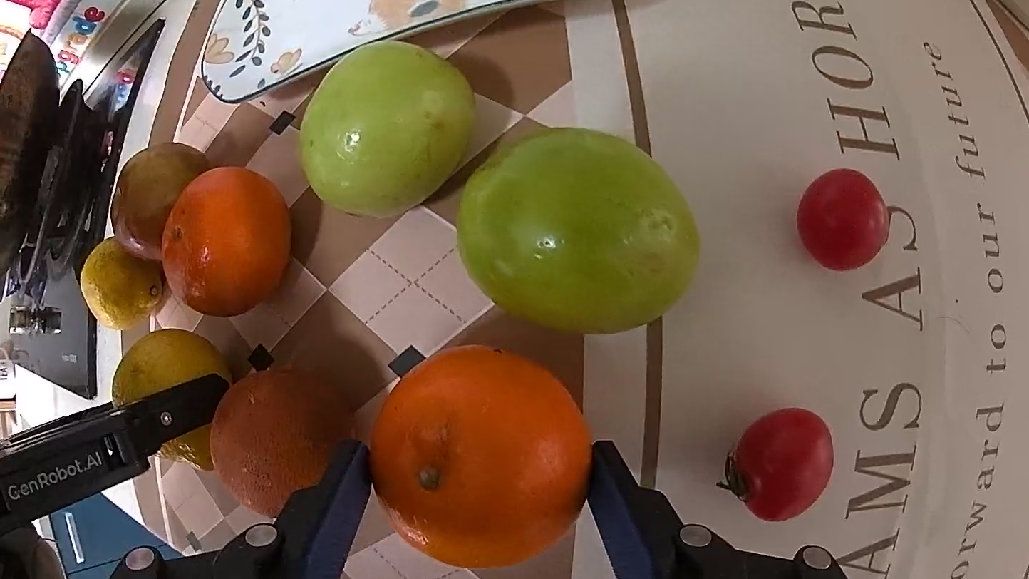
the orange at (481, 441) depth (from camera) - 9.6 cm
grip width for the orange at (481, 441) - 5.5 cm
